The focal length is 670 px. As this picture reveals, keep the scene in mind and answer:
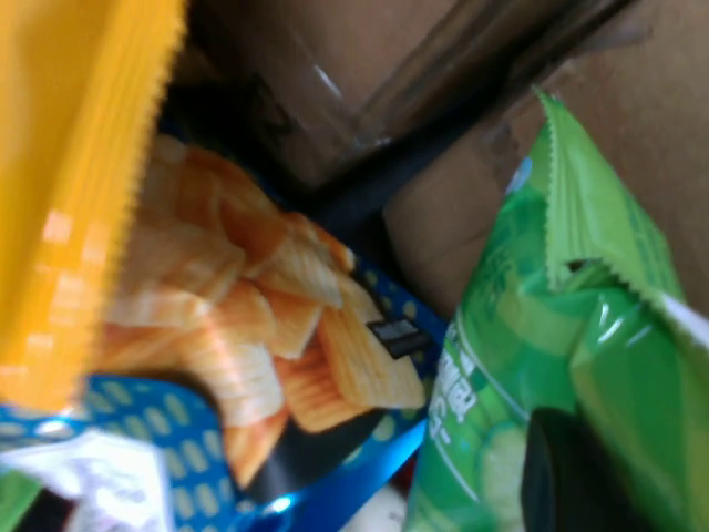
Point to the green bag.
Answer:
(576,321)

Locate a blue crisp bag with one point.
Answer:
(299, 366)

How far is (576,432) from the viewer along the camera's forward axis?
10.4 cm
